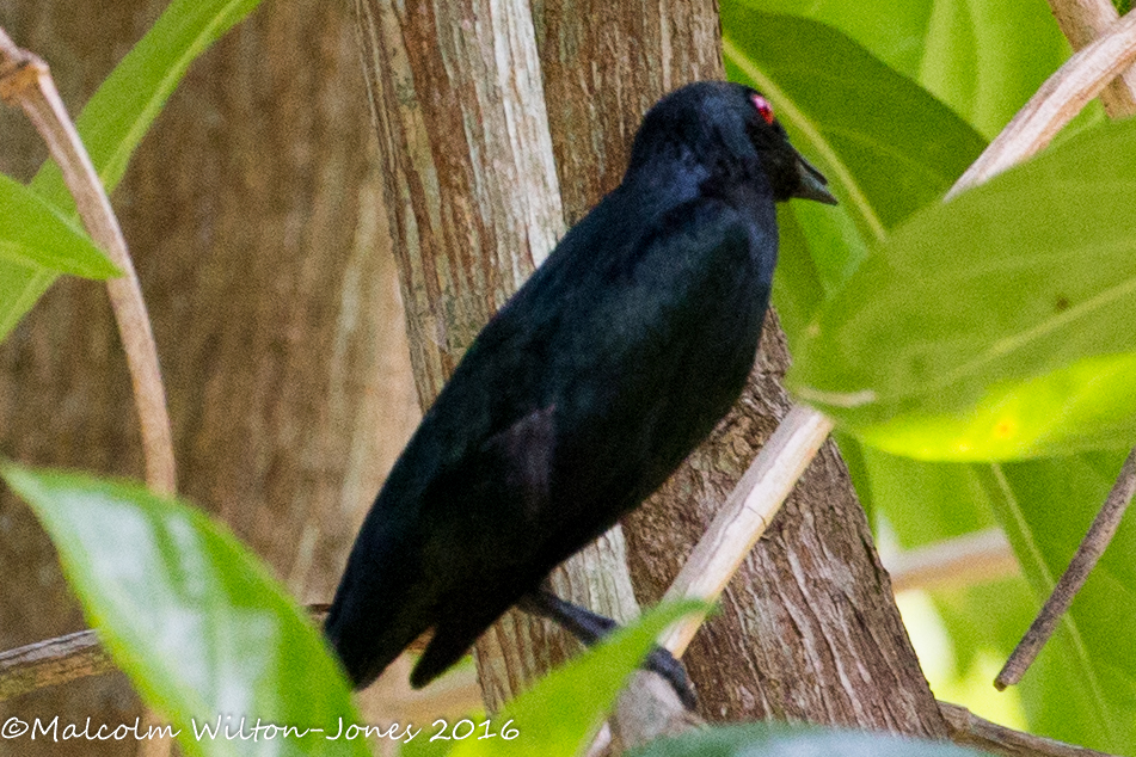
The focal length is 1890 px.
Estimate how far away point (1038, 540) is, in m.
0.693
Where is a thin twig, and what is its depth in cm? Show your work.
Position in the image: (745, 515)
Endpoints: (662, 644), (815, 412)
Size in the image = √((815 - 662)² + (644 - 412)²) = 278 px
Actual size ≈ 7.3 cm
Depth = focal length · actual size / size in the image = 1890 · 7.3 / 278 = 49.6 cm
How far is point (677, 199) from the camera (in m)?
0.552
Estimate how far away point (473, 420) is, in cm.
51.0
